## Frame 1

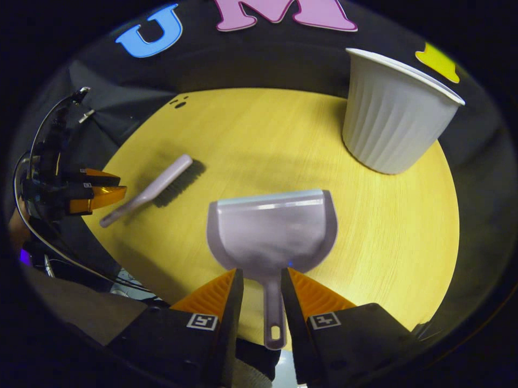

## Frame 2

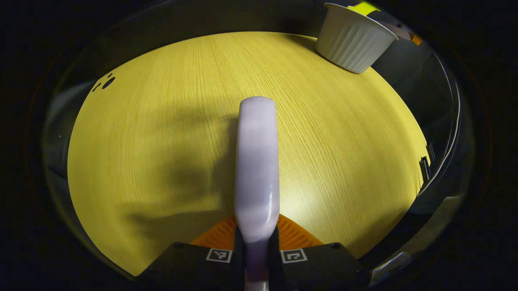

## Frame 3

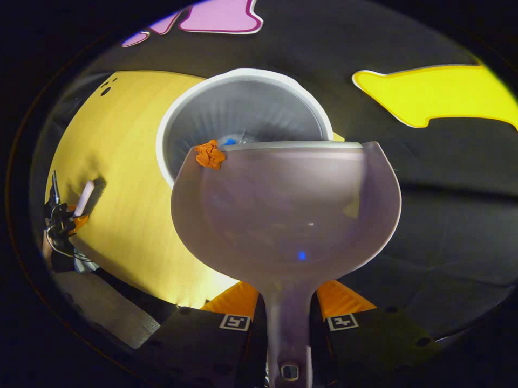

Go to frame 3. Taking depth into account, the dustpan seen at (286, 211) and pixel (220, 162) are 3.8 in apart.
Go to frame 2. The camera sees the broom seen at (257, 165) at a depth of 3.8 in.
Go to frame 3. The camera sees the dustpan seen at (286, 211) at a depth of 6.8 in.
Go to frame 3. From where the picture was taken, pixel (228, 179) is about 7.6 in away.
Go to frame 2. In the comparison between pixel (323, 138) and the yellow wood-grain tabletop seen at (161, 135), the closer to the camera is the yellow wood-grain tabletop seen at (161, 135).
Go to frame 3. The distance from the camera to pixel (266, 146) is 7.3 in.
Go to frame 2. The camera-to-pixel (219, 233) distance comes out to 3.2 in.
